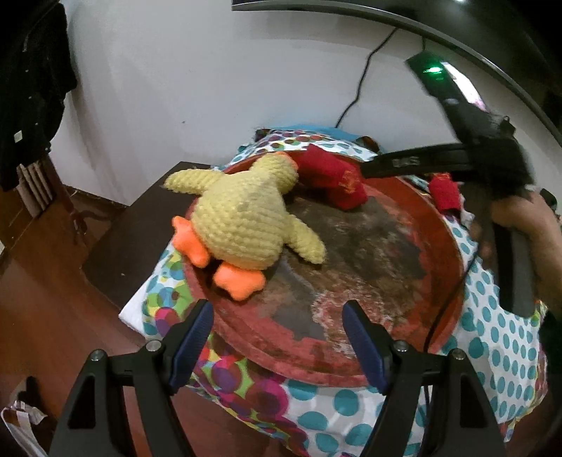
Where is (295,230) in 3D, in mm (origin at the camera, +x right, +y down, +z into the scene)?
(20, -13, 230)

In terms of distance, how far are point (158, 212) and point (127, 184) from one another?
65.6cm

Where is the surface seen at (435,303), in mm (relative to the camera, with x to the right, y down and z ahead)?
(178, 68, 188)

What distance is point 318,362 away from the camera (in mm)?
157

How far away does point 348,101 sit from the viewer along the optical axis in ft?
1.24

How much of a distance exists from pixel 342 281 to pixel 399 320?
0.07 m

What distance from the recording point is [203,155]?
619 millimetres

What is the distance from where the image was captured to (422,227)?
26.6cm

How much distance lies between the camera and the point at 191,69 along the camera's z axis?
40.8 centimetres

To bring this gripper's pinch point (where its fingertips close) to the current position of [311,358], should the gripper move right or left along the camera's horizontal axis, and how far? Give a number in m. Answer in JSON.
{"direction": "right", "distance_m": 0.028}

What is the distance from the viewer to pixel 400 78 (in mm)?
292

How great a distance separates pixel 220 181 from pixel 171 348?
15.6cm

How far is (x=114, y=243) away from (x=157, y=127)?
43.7cm

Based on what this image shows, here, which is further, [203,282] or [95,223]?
[95,223]

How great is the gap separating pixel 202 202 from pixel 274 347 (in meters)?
0.14

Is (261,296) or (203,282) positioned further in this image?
(261,296)

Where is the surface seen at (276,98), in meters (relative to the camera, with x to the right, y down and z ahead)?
(-0.003, -0.338, 0.428)

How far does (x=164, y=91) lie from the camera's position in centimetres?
47.3

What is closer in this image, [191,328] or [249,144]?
[191,328]

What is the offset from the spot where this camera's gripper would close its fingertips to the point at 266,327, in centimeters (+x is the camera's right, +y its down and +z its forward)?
(-0.9, 3.9, 4.7)

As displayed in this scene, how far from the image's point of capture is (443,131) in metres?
0.33

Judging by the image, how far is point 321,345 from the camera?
16.7 centimetres

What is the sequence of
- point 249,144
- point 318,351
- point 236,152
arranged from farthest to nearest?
1. point 236,152
2. point 249,144
3. point 318,351

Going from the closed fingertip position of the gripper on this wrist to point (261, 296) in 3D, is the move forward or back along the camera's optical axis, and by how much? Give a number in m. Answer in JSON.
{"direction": "forward", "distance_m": 0.066}

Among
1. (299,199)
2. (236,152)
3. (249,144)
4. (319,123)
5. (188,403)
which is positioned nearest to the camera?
(299,199)

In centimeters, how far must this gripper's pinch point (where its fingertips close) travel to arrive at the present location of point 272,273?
8.4

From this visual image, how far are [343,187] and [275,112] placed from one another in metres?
0.32
